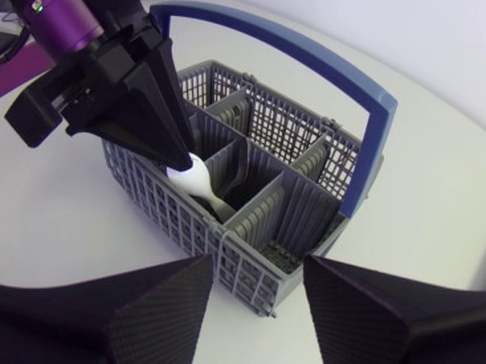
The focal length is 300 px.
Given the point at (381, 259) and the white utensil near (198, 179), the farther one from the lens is the point at (381, 259).
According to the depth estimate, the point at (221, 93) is 33.0 cm from the camera.
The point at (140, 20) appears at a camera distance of 15.3 cm.
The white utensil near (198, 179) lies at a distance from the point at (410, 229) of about 28.0 cm.
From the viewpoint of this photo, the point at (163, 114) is 16.5 cm away.
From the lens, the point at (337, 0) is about 63.3 cm away.
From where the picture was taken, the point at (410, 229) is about 33.9 cm away.
